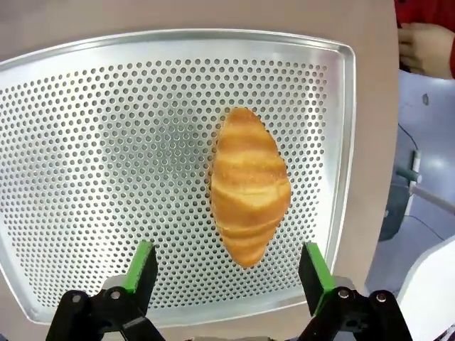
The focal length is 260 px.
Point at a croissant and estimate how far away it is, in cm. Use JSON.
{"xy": [249, 185], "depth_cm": 19.3}
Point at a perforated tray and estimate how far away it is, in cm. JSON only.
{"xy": [106, 142], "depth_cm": 20.4}
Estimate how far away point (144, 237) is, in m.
0.237
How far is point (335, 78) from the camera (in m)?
0.229
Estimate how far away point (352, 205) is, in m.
0.279
